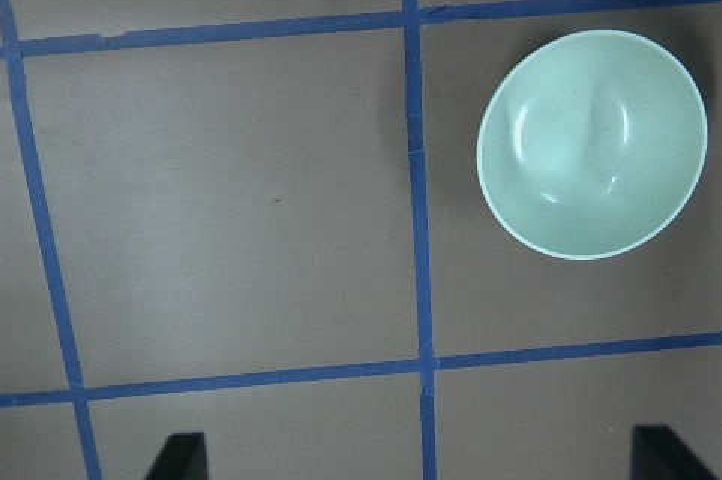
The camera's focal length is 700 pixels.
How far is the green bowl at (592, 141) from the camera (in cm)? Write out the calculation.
True size ≈ 13.4 cm
Edge pixels: (592, 30), (592, 258)
Size in pixels = 258 - 30 = 228 px
Distance from the camera = focal length × true size / size in pixels = 700 × 13.4 / 228 = 41.1 cm
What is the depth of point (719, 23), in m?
0.442
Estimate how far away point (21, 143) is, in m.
0.441
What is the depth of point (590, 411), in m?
0.514
